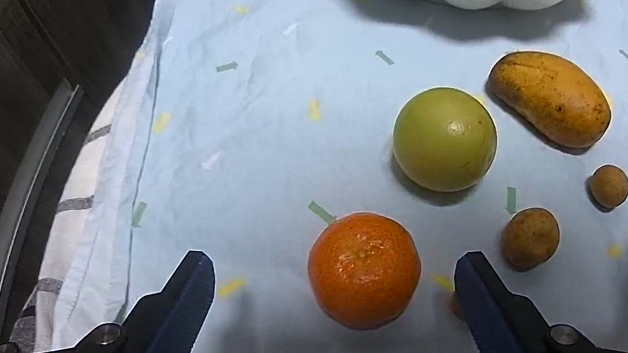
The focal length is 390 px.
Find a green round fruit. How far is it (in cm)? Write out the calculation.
Position in the image: (444, 139)
Endpoints: (444, 87), (444, 193)
Apparent size = 193 - 87 = 106 px
Real size ≈ 4.7 cm
Depth = focal length * real size / apparent size = 390 * 4.7 / 106 = 17.3 cm
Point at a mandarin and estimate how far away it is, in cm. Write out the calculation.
Position in the image: (364, 269)
Endpoints: (311, 290), (417, 251)
Apparent size = sqrt((417 - 311)^2 + (290 - 251)^2) = 113 px
Real size ≈ 4.3 cm
Depth = focal length * real size / apparent size = 390 * 4.3 / 113 = 14.8 cm
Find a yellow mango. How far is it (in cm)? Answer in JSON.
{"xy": [549, 98], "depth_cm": 18.1}
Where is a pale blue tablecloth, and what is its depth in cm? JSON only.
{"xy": [274, 115], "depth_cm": 22.1}
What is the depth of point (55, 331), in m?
0.140
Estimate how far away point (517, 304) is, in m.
0.081
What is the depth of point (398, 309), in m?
0.140
